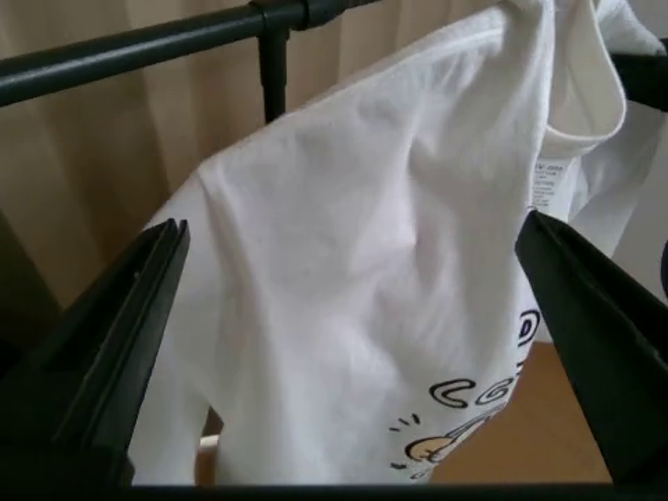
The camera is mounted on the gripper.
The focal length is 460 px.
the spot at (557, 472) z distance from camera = 1.3 meters
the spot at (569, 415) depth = 1.4 meters
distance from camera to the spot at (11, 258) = 0.5 meters
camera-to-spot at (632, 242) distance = 1.3 meters
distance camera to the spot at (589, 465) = 1.3 meters
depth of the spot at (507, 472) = 1.3 meters
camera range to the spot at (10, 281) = 0.6 meters
